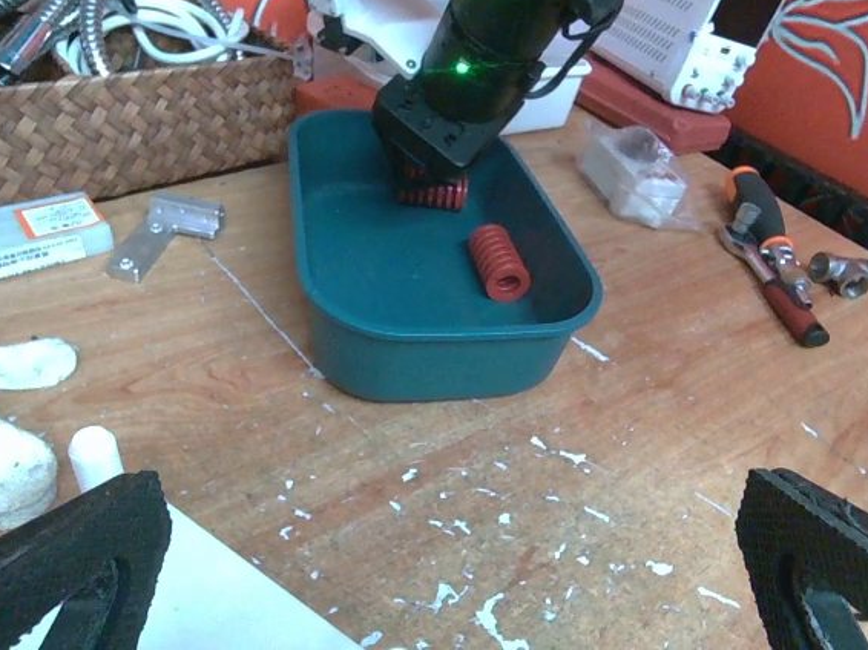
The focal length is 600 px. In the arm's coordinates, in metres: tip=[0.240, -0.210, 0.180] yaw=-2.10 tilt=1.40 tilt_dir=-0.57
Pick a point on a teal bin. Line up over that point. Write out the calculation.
Teal bin: at (391, 354)
Where the gripper would land: below the picture
Offset right in the picture ≈ -0.008 m
Offset up in the picture ≈ 0.155 m
Picture right, in the arm's axes = (cos(yaw), sin(yaw)) = (cos(-2.10), sin(-2.10)) = (-0.505, -0.863)
Picture up, in the arm's axes = (-sin(yaw), cos(yaw)) = (0.863, -0.505)
Move = offset right × picture right + offset up × picture up = -0.008 × (-0.505, -0.863) + 0.155 × (0.863, -0.505) = (0.138, -0.071) m
Target = tip + move = (0.240, -0.210) + (0.138, -0.071) = (0.378, -0.281) m
Distance to move = √(0.138² + (-0.071)²) = 0.155 m
Already lined up (within 0.02 m)? 0.155 ≥ 0.02, so no
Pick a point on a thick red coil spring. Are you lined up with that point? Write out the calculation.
Thick red coil spring: at (496, 258)
Where the gripper would land: below the picture
Offset right in the picture ≈ 0.053 m
Offset up in the picture ≈ 0.276 m
Picture right, in the arm's axes = (cos(yaw), sin(yaw)) = (cos(-2.10), sin(-2.10)) = (-0.505, -0.863)
Picture up, in the arm's axes = (-sin(yaw), cos(yaw)) = (0.863, -0.505)
Move = offset right × picture right + offset up × picture up = 0.053 × (-0.505, -0.863) + 0.276 × (0.863, -0.505) = (0.211, -0.185) m
Target = tip + move = (0.240, -0.210) + (0.211, -0.185) = (0.451, -0.395) m
Distance to move = √(0.211² + (-0.185)²) = 0.281 m
Lined up (within 0.02 m)? 0.281 ≥ 0.02, so no
